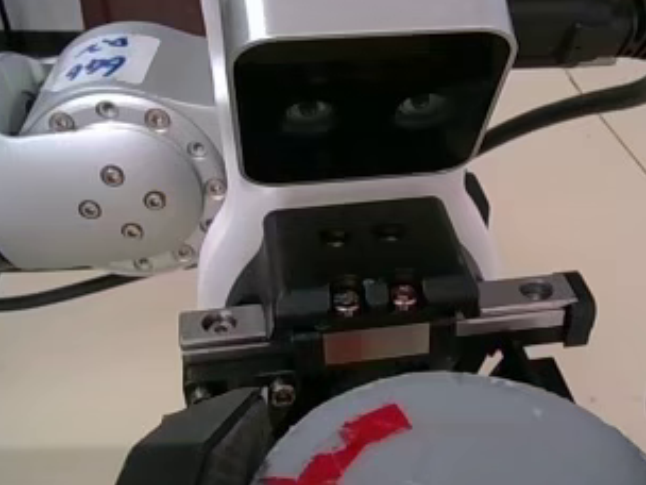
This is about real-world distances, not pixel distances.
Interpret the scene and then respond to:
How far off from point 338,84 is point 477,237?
5.6cm

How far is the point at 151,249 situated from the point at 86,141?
3.3 cm

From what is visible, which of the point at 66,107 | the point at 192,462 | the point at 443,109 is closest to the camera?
the point at 192,462

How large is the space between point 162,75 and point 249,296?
76 mm

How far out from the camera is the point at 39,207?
21.8cm

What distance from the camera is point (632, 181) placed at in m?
0.55

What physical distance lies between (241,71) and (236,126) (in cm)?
1.4

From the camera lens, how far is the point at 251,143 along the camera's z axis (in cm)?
13.6

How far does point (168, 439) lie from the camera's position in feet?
0.27

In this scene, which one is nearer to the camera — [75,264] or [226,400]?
[226,400]

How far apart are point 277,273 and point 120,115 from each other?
0.282 feet

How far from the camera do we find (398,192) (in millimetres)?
156

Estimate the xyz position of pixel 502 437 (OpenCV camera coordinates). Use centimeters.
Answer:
(1.9, 2.0, 8.6)

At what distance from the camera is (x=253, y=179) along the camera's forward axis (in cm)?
14.6

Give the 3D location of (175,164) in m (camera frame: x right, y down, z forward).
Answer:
(-0.036, -0.019, 0.216)

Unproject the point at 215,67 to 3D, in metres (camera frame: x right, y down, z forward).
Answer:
(-0.016, -0.026, 0.129)

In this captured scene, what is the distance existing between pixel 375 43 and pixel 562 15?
1.69 inches

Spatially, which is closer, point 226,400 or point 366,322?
point 226,400

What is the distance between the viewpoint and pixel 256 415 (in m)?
0.09

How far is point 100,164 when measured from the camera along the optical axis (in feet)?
0.70

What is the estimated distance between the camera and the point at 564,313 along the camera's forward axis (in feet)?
0.50

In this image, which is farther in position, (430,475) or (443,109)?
(443,109)

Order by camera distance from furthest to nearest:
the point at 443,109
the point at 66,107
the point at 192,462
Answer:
the point at 66,107
the point at 443,109
the point at 192,462
